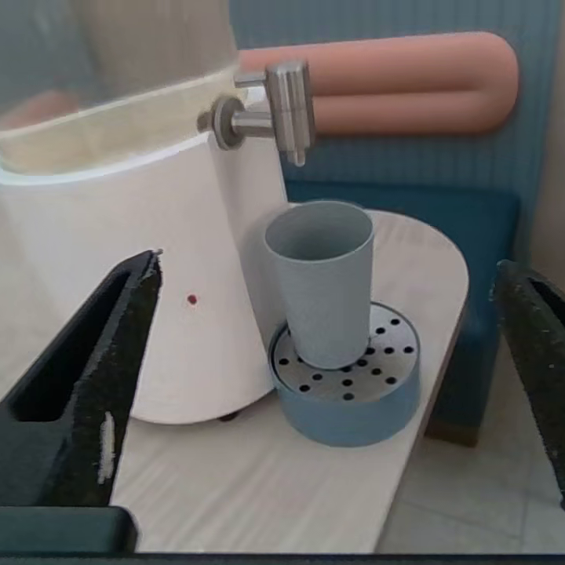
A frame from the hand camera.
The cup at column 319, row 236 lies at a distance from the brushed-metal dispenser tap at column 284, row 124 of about 10.4 cm.
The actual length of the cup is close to 12.6 cm.
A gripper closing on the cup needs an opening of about 6.5 cm.
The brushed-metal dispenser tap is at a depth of 30.9 cm.
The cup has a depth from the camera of 38.9 cm.
